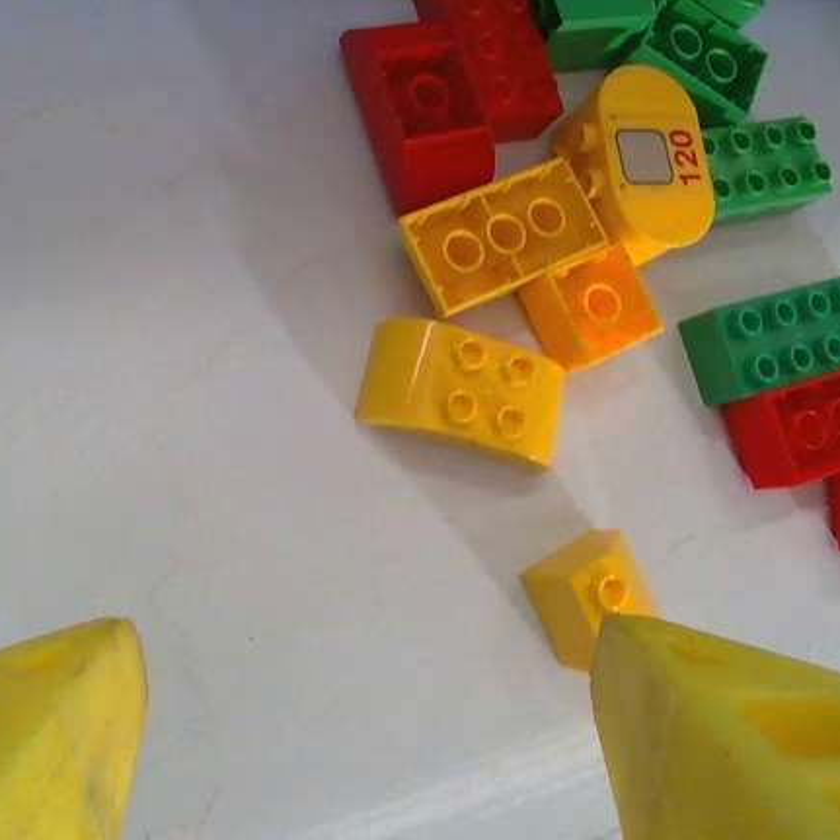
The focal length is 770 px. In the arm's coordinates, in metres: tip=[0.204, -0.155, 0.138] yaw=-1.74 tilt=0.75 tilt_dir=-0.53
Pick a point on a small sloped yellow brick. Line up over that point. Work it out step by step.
Small sloped yellow brick: at (585, 581)
Going straight down, the gripper lands at: (225, 606)
Error right in the picture ≈ 0.095 m
Error up in the picture ≈ 0.005 m
Picture right, in the arm's axes = (cos(yaw), sin(yaw)) = (cos(-1.74), sin(-1.74)) = (-0.168, -0.986)
Picture up, in the arm's axes = (-sin(yaw), cos(yaw)) = (0.986, -0.168)
Move = error right × picture right + error up × picture up = 0.095 × (-0.168, -0.986) + 0.005 × (0.986, -0.168) = (-0.011, -0.095) m
New position = tip + move = (0.204, -0.155) + (-0.011, -0.095) = (0.193, -0.250) m
Length of the move = √((-0.011)² + (-0.095)²) = 0.096 m
Lined up before moving (within 0.02 m)? 0.096 ≥ 0.02, so no
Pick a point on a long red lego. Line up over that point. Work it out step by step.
Long red lego: at (803, 431)
Going straight down, the gripper lands at: (225, 606)
Error right in the picture ≈ 0.187 m
Error up in the picture ≈ 0.051 m
Picture right, in the arm's axes = (cos(yaw), sin(yaw)) = (cos(-1.74), sin(-1.74)) = (-0.168, -0.986)
Picture up, in the arm's axes = (-sin(yaw), cos(yaw)) = (0.986, -0.168)
Move = error right × picture right + error up × picture up = 0.187 × (-0.168, -0.986) + 0.051 × (0.986, -0.168) = (0.019, -0.193) m
New position = tip + move = (0.204, -0.155) + (0.019, -0.193) = (0.223, -0.348) m
Length of the move = √(0.019² + (-0.193)²) = 0.194 m
Lined up before moving (within 0.02 m)? 0.194 ≥ 0.02, so no
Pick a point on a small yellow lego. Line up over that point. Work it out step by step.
Small yellow lego: at (439, 381)
Going straight down, the gripper lands at: (225, 606)
Error right in the picture ≈ 0.056 m
Error up in the picture ≈ 0.061 m
Picture right, in the arm's axes = (cos(yaw), sin(yaw)) = (cos(-1.74), sin(-1.74)) = (-0.168, -0.986)
Picture up, in the arm's axes = (-sin(yaw), cos(yaw)) = (0.986, -0.168)
Move = error right × picture right + error up × picture up = 0.056 × (-0.168, -0.986) + 0.061 × (0.986, -0.168) = (0.051, -0.065) m
New position = tip + move = (0.204, -0.155) + (0.051, -0.065) = (0.255, -0.220) m
Length of the move = √(0.051² + (-0.065)²) = 0.083 m
Lined up before moving (within 0.02 m)? 0.083 ≥ 0.02, so no
